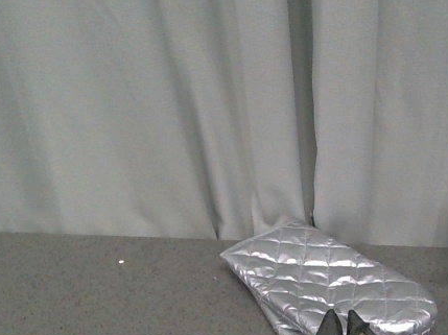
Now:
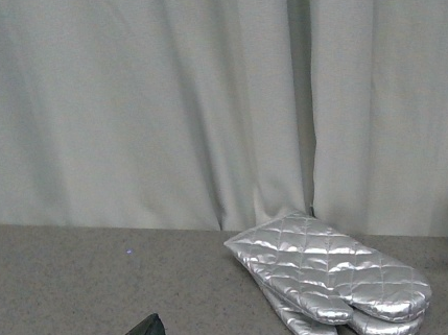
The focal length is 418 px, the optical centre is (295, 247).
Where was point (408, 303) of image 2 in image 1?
[413, 322]
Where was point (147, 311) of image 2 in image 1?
[139, 327]
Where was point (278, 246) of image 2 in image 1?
[276, 258]
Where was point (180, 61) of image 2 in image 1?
[175, 63]
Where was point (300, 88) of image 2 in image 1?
[300, 93]
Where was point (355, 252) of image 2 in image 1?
[357, 265]
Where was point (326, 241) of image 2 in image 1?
[326, 253]
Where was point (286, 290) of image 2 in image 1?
[285, 307]
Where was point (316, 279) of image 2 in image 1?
[316, 294]
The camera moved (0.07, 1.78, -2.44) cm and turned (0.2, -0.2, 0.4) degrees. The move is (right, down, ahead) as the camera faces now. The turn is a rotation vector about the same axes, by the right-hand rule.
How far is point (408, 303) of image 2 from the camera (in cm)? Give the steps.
Same point in image 1: (413, 322)
Lens distortion: small
With the camera's turn undone = (413, 322) rotated by (-0.2, 0.2, -0.4) degrees = (415, 323)
Shift in y = 323 − 303 = 20 px
Pixels from centre = 323 − 247 = 76 px
Depth = (focal length × move down − pixels from centre × move ahead) ÷ shift = (418 × 1.78 − 76 × (-2.44)) ÷ 20 = (744.04 − (-185.44)) ÷ 20 = 929.48 ÷ 20 = 46.5 cm
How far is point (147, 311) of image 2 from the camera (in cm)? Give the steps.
Same point in image 1: (139, 327)
Lens distortion: small
With the camera's turn undone = (139, 327) rotated by (-0.2, 0.2, -0.4) degrees = (141, 329)
Shift in y = 329 − 311 = 18 px
Pixels from centre = 329 − 247 = 82 px
Depth = (focal length × move down − pixels from centre × move ahead) ÷ shift = (418 × 1.78 − 82 × (-2.44)) ÷ 18 = (744.04 − (-200.08)) ÷ 18 = 944.12 ÷ 18 = 52.5 cm
